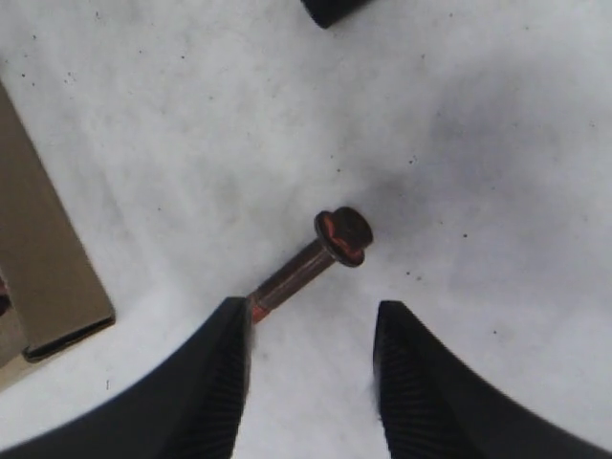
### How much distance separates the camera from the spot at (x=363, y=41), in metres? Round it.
Close to 0.15 metres.

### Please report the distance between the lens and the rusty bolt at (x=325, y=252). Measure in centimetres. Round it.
15 centimetres.

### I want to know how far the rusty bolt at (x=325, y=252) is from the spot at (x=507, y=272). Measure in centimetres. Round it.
Just about 5 centimetres.

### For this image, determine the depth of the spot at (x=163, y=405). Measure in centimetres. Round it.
It's roughly 7 centimetres from the lens.

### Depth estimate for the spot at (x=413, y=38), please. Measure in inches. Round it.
About 6 inches.

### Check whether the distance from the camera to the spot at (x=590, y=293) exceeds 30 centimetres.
no

